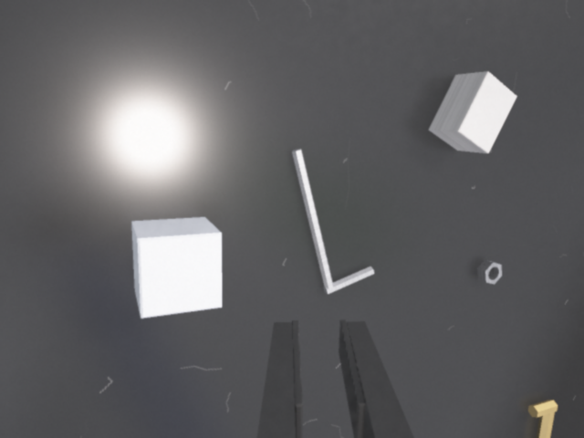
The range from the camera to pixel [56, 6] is 16.6 centimeters.
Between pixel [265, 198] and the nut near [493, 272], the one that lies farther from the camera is the nut near [493, 272].
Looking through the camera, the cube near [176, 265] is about 17.2 centimeters away.
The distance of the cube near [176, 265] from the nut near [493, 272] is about 20.4 centimeters.
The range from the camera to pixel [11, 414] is 19.0 centimeters.
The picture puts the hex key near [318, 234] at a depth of 22.5 centimeters.
